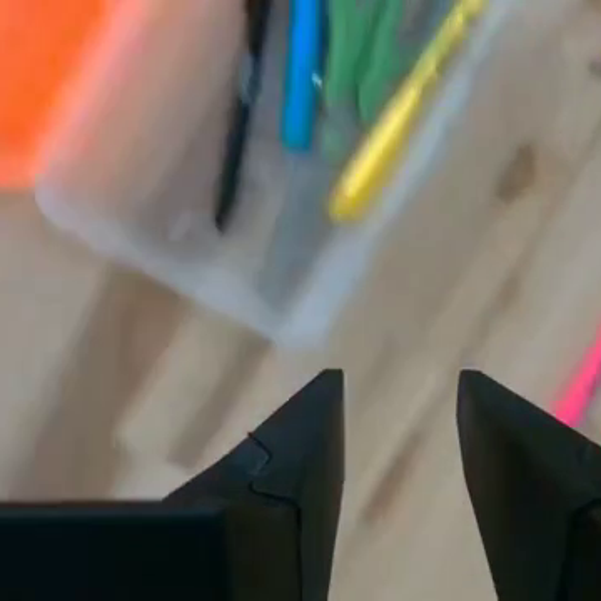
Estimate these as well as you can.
Pushed sideways the short way to the frame's border, which border does the yellow pen @ column 396, row 109 hit, left or right?
right

From the viewpoint of someone looking out from the camera, is the yellow pen @ column 396, row 109 on their right or left?
right

